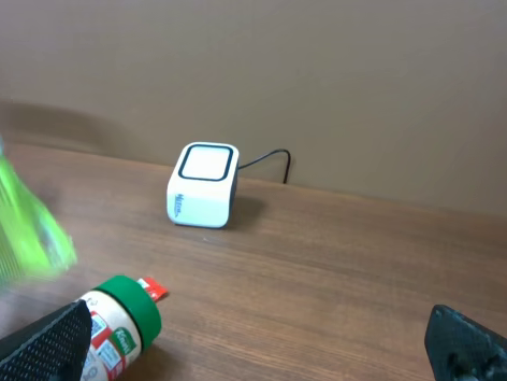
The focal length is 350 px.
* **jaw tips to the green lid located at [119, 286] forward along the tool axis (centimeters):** 13.8
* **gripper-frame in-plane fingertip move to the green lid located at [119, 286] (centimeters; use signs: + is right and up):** -10.6, -10.3
